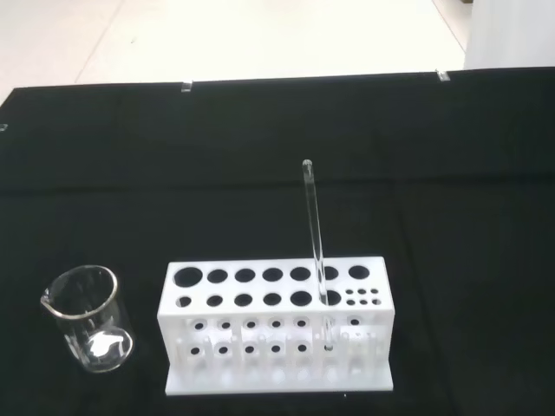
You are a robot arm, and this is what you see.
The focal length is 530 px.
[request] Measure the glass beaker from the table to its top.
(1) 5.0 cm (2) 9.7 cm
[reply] (2) 9.7 cm
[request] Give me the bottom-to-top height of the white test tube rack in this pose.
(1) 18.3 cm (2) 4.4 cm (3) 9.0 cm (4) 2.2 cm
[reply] (3) 9.0 cm
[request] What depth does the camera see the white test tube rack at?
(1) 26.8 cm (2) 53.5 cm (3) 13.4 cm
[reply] (2) 53.5 cm
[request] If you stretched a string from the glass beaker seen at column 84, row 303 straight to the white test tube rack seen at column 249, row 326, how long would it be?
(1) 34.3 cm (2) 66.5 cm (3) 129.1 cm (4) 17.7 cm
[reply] (4) 17.7 cm
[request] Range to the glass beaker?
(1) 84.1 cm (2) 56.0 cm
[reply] (2) 56.0 cm
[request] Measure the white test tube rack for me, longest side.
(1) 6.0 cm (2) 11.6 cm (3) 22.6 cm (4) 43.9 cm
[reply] (3) 22.6 cm
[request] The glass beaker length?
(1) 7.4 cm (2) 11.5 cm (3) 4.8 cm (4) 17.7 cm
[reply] (2) 11.5 cm
